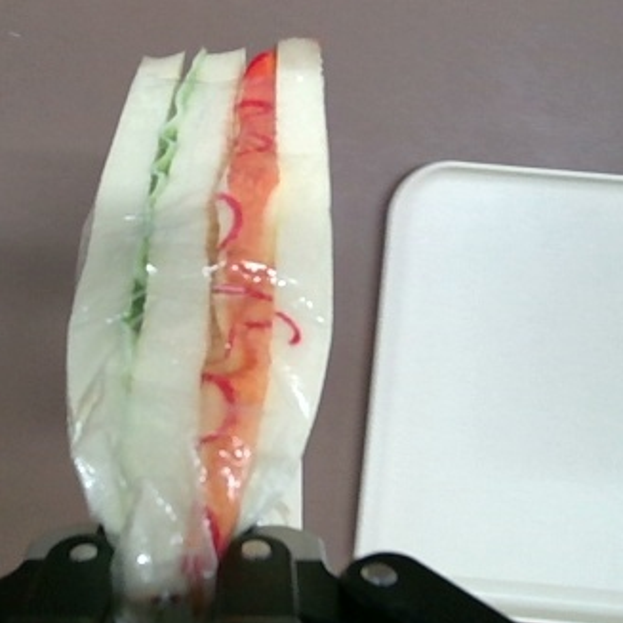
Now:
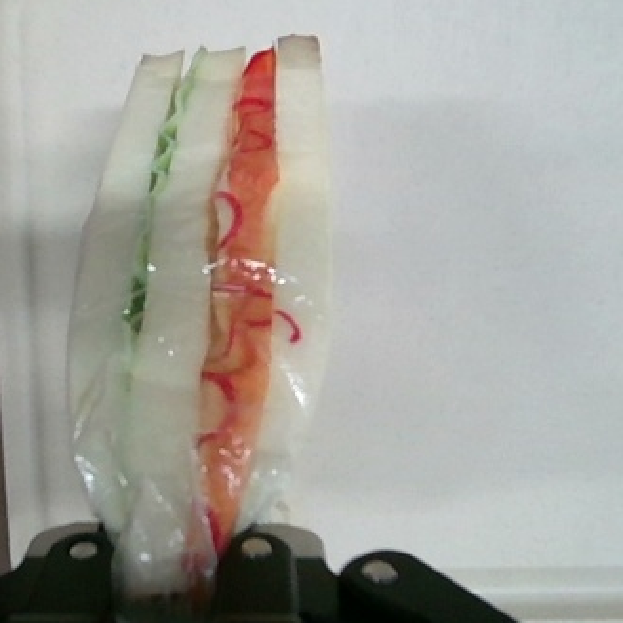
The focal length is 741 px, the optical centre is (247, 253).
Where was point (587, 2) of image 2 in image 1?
out of view
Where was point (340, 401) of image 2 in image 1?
[582, 471]
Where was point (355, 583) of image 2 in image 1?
on the gripper
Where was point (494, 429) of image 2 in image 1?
out of view
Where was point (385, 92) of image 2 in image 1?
out of view
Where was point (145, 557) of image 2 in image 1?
moved
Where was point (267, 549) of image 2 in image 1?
on the gripper
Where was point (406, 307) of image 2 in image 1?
out of view
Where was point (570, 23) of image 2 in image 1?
out of view
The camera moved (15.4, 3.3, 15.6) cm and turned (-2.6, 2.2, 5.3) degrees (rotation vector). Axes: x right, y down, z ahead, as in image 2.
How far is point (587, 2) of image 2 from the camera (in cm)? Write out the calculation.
Match in image 1: out of view, so can't triangulate
Estimated depth ≈ 26.9 cm
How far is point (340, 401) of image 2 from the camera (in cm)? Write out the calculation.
Match in image 1: (582, 471)
Lens distortion: small
With the camera's turn undone = (582, 471) rotated by (2.6, -2.2, -5.3) degrees = (561, 402)
Shift in x = 561 − 340 = 221 px
Pixels from centre = 561 − 247 = 314 px
Depth = (focal length × move right − pixels from centre × move ahead) / shift = (741 × 15.4 − 314 × 15.6) / 221 = (11411.4 − 4898.4) / 221 = 6513 / 221 = 29.5 cm
